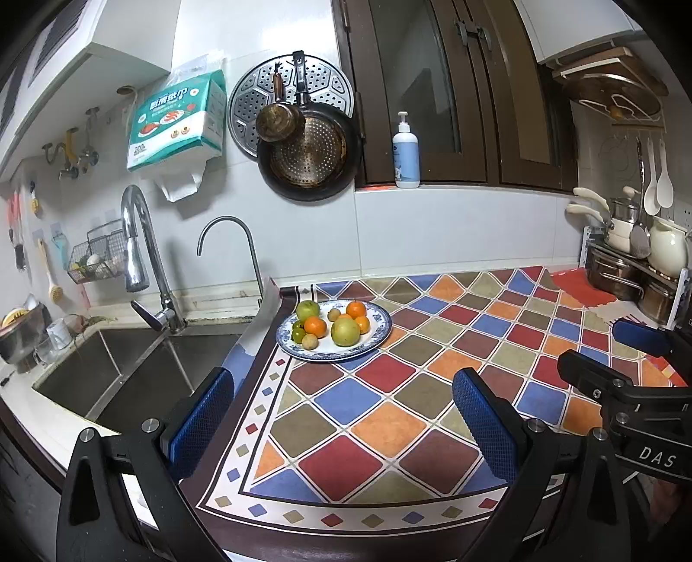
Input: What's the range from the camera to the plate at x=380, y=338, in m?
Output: 0.449 m
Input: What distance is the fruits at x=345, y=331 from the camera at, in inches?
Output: 17.2 in
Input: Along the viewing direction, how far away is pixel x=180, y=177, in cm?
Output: 48.4 cm
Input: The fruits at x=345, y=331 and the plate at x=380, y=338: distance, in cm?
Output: 6.2 cm
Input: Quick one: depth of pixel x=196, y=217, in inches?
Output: 23.0 in
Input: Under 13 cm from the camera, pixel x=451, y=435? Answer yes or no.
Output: no
